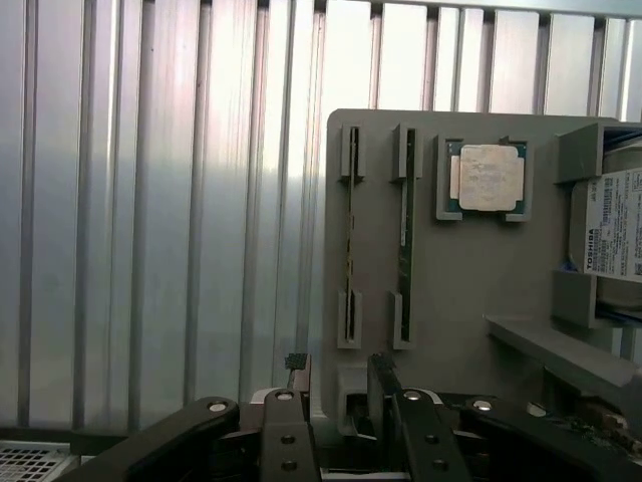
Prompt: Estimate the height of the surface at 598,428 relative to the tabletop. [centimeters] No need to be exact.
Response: Around 6 cm.

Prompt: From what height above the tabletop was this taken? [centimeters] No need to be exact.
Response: Around 28 cm.

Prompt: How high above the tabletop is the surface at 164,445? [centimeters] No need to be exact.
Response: Around 20 cm.

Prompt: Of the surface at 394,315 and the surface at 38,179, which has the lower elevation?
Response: The surface at 38,179.

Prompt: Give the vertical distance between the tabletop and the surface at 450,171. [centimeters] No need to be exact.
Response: Around 2 cm.

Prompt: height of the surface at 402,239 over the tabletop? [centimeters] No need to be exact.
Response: Around 2 cm.

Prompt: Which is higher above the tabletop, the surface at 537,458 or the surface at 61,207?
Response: The surface at 537,458.

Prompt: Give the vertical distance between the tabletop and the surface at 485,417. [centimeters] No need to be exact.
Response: Around 19 cm.

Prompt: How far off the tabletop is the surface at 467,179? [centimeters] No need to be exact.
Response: Around 2 cm.

